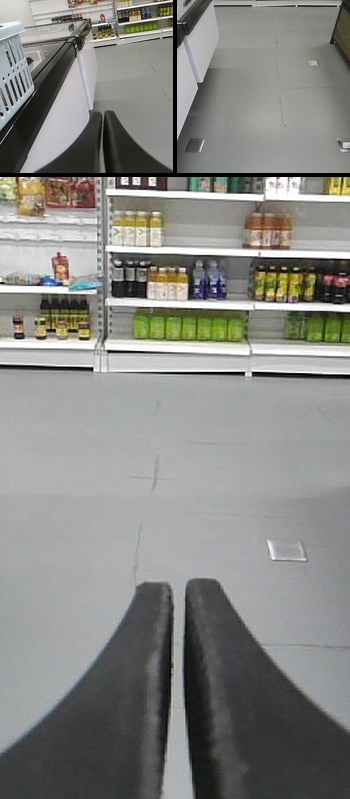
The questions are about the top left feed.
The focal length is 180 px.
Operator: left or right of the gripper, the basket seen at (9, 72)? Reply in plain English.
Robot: Measured against the claw, the basket seen at (9, 72) lies left.
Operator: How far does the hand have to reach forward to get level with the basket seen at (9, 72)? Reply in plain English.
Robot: Projected onto the approach axis, the distance from the fingertips to the basket seen at (9, 72) comes to 20.4 cm.
